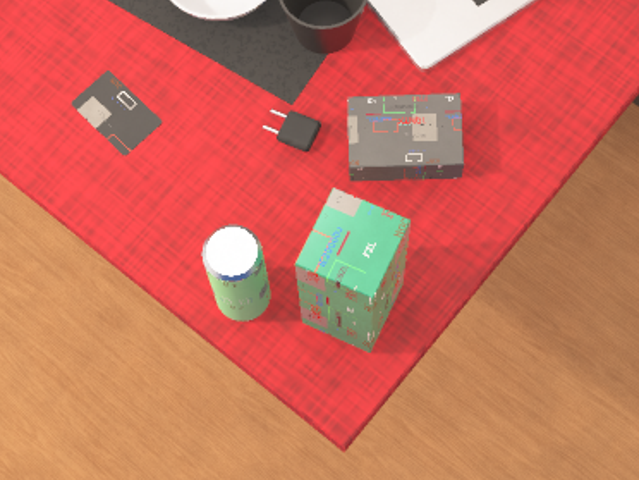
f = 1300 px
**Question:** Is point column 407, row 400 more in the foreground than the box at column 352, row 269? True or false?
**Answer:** false

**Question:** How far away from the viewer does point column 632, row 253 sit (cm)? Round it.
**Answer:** 224

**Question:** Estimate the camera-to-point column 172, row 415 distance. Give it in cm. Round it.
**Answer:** 216

